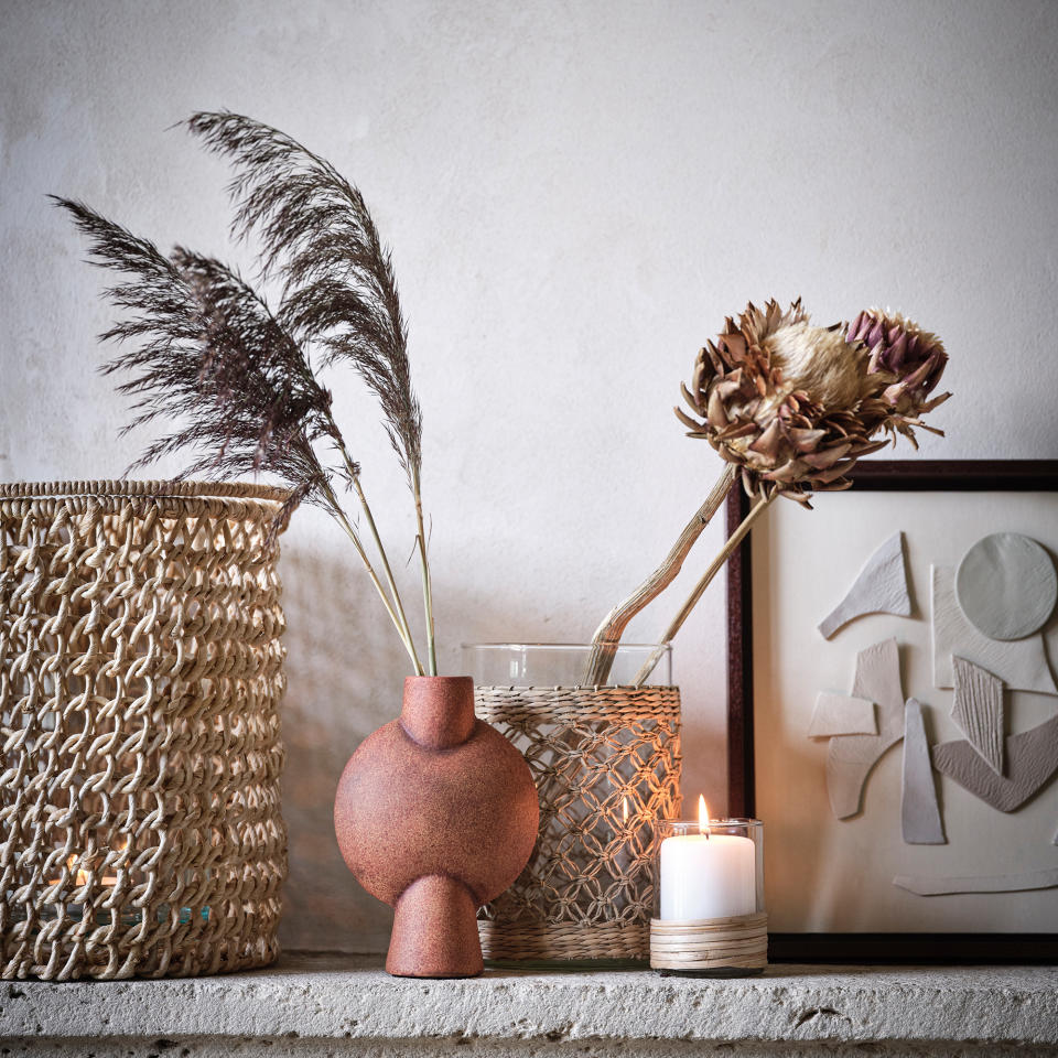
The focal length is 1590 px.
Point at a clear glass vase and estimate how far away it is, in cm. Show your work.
Position in the image: (564, 665)
Edge pixels: (463, 662), (670, 665)
Apparent span = √((670 − 463)² + (665 − 662)²) = 207 px
Real span ≈ 14.8 cm
Depth = focal length × real span / apparent span = 1590 × 14.8 / 207 = 113.7 cm
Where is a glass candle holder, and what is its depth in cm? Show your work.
Position in the image: (709, 898)
Edge pixels: (709, 820), (710, 975)
Apparent span = √((710 − 709)² + (975 − 820)²) = 155 px
Real span ≈ 10.4 cm
Depth = focal length × real span / apparent span = 1590 × 10.4 / 155 = 106.7 cm
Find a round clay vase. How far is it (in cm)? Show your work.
Position in the image: (435, 823)
Edge pixels: (433, 975), (438, 676)
Apparent span = √((438 − 433)² + (975 − 676)²) = 299 px
Real span ≈ 19.9 cm
Depth = focal length × real span / apparent span = 1590 × 19.9 / 299 = 105.8 cm
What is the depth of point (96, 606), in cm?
106.2
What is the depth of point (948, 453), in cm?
125.1
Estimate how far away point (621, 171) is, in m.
1.29
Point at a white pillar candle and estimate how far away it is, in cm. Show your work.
Position in the image: (708, 876)
Edge pixels: (659, 882), (756, 871)
Apparent span = √((756 − 659)² + (882 − 871)²) = 98 px
Real span ≈ 6.6 cm
Depth = focal length × real span / apparent span = 1590 × 6.6 / 98 = 107.1 cm
